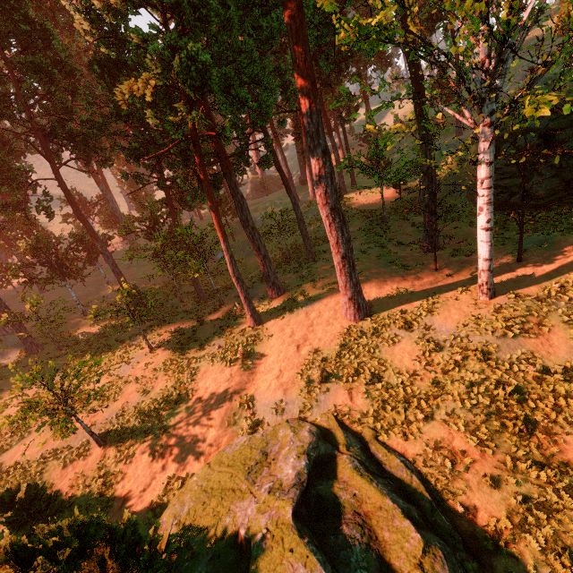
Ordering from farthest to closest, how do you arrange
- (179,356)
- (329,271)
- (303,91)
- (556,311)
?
(329,271)
(179,356)
(556,311)
(303,91)

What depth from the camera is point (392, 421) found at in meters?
10.9

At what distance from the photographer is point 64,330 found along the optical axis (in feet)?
92.8

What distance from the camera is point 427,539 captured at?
6.00 metres

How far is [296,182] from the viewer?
190 feet

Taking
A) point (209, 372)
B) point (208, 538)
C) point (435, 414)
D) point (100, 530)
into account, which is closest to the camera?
point (100, 530)

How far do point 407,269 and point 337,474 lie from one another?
47.6 ft

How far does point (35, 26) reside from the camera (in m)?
20.5

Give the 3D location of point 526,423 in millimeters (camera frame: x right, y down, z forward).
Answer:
(7814, 4467, 9312)

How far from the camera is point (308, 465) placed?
8328 mm

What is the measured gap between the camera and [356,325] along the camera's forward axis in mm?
15758

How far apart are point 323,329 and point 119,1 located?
1627 centimetres

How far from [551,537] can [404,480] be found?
3207 millimetres

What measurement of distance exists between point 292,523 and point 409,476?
13.8 ft

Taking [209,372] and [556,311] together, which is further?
[209,372]

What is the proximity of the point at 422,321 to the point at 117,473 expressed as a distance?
16.1 m

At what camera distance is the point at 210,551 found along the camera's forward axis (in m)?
7.03

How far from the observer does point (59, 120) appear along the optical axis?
84.3 ft

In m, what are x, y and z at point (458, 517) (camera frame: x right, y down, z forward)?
(4.55, 6.09, 7.57)

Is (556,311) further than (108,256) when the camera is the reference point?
No

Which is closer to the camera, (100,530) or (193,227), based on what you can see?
(100,530)

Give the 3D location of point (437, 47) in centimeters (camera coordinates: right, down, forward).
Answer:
(511, -807, 970)

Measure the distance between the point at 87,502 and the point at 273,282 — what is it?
49.2 feet
